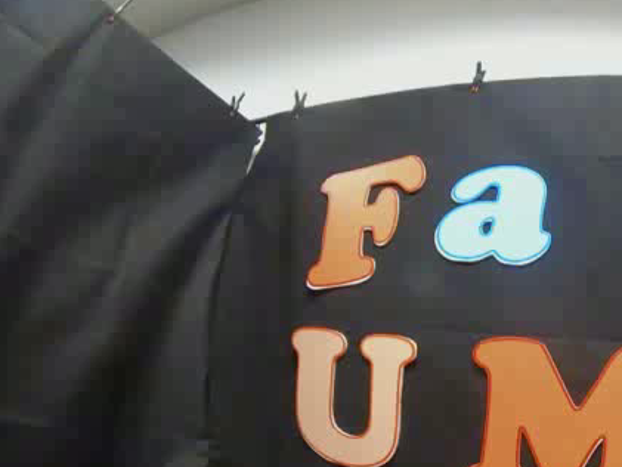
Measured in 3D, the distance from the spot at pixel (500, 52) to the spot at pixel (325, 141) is 68 cm.
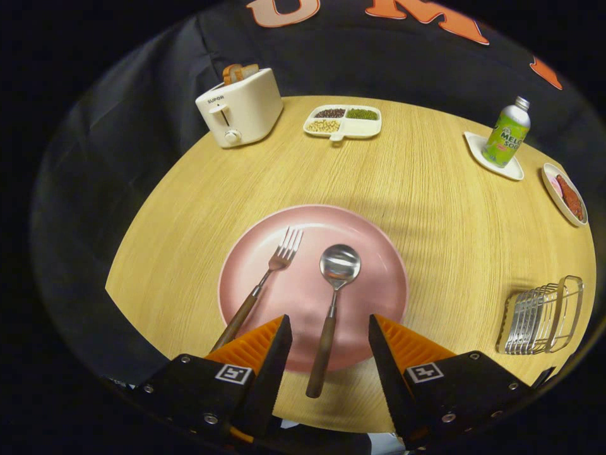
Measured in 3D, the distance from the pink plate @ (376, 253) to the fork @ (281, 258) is 11 cm.
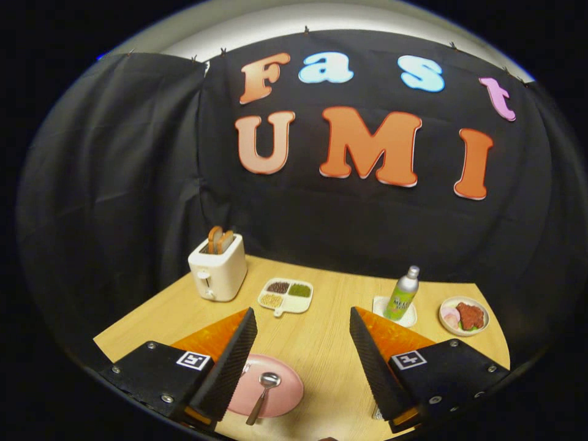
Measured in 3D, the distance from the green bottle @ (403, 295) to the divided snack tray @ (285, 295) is 35 cm.
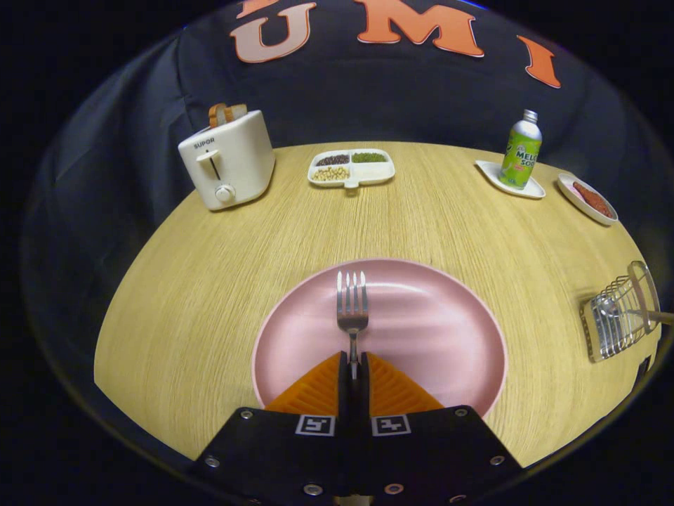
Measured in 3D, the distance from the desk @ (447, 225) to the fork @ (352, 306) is 20 cm.
